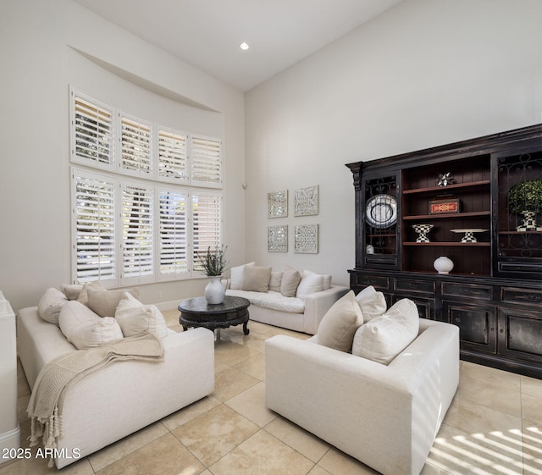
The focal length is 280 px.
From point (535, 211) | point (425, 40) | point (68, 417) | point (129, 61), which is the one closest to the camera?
point (68, 417)

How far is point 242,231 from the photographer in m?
6.52

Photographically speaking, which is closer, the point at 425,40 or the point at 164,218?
the point at 425,40

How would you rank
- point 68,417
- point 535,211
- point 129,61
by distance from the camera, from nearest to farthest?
1. point 68,417
2. point 535,211
3. point 129,61

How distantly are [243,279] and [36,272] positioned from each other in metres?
2.92

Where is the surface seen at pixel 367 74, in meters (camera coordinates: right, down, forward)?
(1.54, -2.58, 4.48)

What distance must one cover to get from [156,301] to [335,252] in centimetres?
339

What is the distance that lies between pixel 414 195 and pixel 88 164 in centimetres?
479

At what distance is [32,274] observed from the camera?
3.69 m

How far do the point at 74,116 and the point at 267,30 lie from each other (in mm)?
3300

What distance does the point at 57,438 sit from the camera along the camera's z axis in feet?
5.18

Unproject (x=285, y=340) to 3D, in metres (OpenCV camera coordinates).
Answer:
(0.11, 0.76, 2.07)

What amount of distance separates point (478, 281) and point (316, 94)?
4019mm

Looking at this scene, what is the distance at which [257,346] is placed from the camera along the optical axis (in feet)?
11.5

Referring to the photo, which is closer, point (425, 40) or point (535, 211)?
point (535, 211)

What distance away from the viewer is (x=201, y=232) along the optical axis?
5.81m

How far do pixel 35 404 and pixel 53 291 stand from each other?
1675 mm

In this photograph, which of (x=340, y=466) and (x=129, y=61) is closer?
(x=340, y=466)

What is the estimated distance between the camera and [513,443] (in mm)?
1833

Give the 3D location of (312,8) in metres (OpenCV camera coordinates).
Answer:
(0.62, -3.43, 4.23)

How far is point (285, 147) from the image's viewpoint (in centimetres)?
568

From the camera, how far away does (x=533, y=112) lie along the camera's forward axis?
3123mm

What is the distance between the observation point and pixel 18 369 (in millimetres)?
2961
